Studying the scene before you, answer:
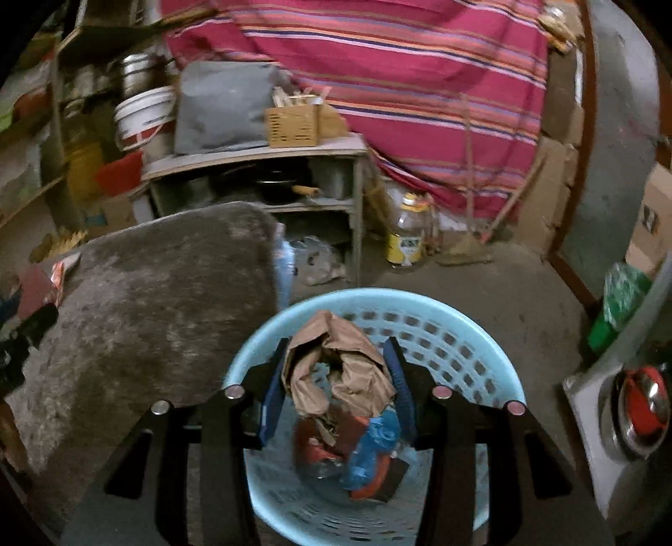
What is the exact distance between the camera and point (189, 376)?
18.9cm

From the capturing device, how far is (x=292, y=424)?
29.3cm

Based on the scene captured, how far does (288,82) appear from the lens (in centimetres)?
70.2

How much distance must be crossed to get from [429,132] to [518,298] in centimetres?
84.9

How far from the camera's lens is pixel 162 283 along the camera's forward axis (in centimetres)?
29.6

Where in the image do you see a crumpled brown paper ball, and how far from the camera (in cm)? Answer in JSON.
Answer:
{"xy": [336, 373], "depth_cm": 10.2}

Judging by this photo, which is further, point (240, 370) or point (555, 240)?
point (555, 240)

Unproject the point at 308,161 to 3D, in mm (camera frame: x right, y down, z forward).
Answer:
(-107, -421, 884)

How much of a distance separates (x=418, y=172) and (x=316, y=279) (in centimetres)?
68.2

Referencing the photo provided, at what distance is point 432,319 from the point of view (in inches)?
10.18

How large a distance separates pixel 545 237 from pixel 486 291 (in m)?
0.651

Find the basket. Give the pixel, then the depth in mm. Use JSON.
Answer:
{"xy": [483, 349], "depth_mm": 217}

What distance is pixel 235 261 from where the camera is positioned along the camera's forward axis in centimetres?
33.3

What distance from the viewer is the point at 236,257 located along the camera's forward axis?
13.41 inches

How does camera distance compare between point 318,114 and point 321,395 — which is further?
point 318,114

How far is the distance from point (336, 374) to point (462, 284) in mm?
1093

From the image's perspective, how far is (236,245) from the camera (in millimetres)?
364

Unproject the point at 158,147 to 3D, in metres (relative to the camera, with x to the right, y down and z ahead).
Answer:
(-0.760, -0.543, 0.798)

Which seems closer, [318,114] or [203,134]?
[318,114]
